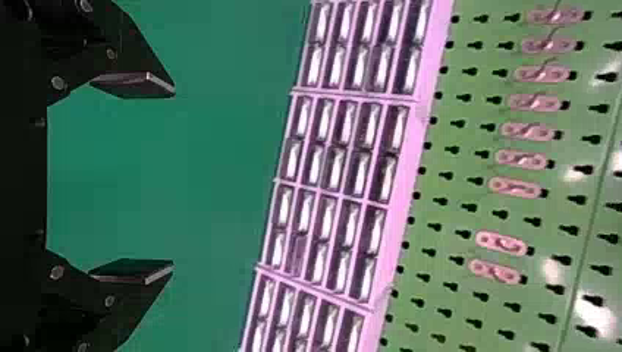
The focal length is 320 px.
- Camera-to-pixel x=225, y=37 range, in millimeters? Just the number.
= 445
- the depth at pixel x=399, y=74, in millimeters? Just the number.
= 498
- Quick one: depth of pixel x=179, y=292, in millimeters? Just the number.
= 480
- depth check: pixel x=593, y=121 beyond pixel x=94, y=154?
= Yes.
